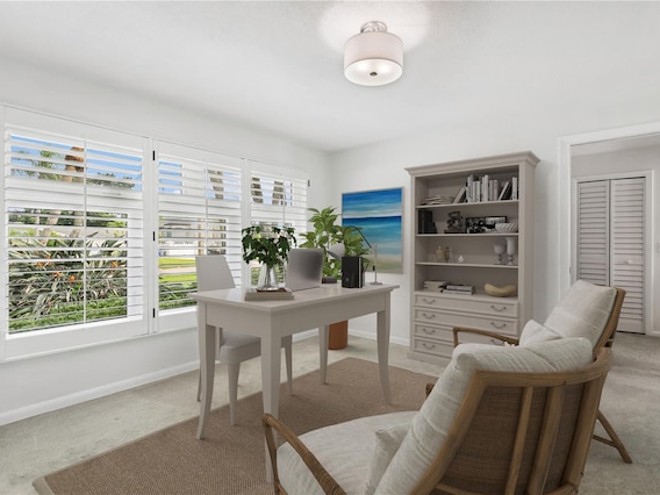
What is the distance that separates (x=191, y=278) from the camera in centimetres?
384

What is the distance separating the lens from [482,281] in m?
4.19

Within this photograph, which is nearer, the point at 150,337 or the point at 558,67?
the point at 558,67

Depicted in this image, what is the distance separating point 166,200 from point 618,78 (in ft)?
13.1

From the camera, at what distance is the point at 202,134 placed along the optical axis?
4012 millimetres

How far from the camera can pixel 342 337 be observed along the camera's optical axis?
4619 mm

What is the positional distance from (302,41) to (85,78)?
187 cm

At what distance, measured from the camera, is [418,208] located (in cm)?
433

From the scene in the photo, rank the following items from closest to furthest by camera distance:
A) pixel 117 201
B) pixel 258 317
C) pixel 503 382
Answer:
1. pixel 503 382
2. pixel 258 317
3. pixel 117 201

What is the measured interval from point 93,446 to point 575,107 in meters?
4.70

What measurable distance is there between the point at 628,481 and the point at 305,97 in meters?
3.48

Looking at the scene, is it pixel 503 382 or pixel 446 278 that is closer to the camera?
pixel 503 382

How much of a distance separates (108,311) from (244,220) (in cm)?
165

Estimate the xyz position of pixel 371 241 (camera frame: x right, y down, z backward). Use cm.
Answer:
(55, -8, -507)

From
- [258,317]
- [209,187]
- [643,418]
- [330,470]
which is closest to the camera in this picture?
[330,470]

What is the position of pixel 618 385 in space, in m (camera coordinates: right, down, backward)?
(2.54, 1.21, -3.34)

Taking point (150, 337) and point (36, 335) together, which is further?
point (150, 337)

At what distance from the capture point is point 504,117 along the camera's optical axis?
403 centimetres

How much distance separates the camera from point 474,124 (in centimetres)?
422

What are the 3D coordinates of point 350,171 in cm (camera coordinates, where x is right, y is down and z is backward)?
(29, -105, -535)

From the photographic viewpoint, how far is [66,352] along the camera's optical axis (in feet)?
10.0

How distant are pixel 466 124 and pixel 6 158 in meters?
4.14

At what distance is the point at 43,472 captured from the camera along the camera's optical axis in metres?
2.15
